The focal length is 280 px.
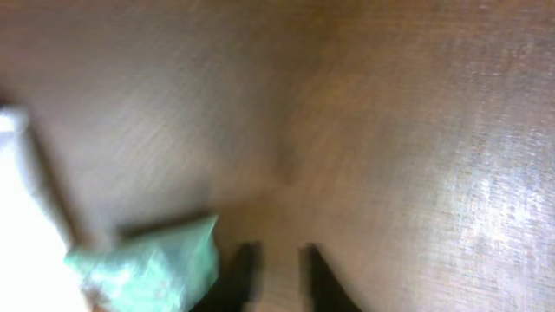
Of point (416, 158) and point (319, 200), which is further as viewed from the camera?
point (319, 200)

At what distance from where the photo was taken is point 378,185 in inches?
4.05

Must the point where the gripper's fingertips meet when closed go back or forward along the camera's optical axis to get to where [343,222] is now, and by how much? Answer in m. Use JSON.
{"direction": "forward", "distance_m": 0.022}

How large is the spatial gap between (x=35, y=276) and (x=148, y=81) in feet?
0.61

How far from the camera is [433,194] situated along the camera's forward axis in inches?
3.83

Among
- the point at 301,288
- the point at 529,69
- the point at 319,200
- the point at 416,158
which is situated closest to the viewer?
the point at 529,69

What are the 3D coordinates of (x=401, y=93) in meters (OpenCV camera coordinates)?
(0.039, -0.019, 0.085)

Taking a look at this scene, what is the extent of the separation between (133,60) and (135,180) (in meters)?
0.07

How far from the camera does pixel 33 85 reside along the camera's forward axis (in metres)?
0.14

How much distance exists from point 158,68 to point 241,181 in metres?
0.06

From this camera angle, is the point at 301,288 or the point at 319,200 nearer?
the point at 319,200

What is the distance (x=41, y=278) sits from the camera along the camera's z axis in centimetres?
20.3

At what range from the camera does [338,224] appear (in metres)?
0.12

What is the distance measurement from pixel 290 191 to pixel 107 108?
0.309ft

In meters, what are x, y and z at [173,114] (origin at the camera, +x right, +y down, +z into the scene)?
(-0.043, -0.017, 0.119)

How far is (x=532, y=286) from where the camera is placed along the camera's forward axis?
0.10 meters

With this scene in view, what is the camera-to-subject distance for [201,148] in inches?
4.85

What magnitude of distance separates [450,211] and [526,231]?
0.076 ft

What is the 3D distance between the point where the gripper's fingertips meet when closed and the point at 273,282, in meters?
0.07

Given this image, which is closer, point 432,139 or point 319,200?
point 432,139

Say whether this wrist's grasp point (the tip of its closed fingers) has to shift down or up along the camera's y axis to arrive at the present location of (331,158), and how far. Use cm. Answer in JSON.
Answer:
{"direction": "up", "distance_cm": 3.4}

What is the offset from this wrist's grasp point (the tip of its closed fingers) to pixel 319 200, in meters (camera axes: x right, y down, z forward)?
(0.018, -0.016, 0.021)

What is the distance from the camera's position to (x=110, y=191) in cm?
16.4

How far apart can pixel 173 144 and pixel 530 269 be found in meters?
0.15

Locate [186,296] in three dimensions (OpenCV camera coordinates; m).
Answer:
(-0.038, 0.061, 0.120)

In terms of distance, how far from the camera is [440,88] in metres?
0.08

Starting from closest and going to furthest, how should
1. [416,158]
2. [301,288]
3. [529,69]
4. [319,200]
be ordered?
[529,69], [416,158], [319,200], [301,288]
